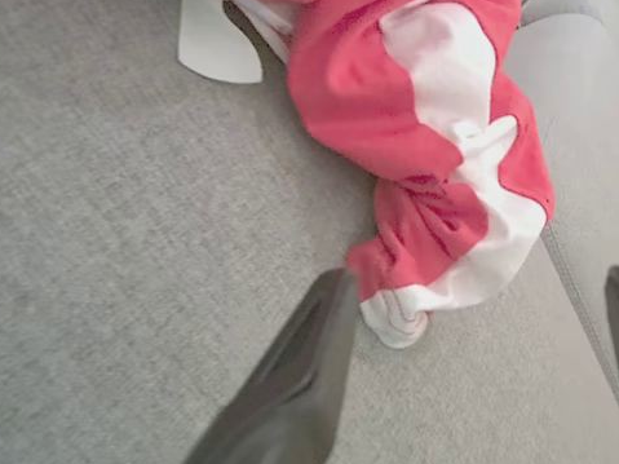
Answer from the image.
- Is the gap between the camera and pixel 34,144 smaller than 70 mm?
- nope
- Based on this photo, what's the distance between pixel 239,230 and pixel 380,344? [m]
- It comes to 0.070 m.
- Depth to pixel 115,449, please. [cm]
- The depth is 15.2 cm.
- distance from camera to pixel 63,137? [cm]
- About 16.3 cm from the camera.
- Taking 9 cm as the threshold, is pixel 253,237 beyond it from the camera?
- yep
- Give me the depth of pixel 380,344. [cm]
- Roughly 22.8 cm from the viewpoint.
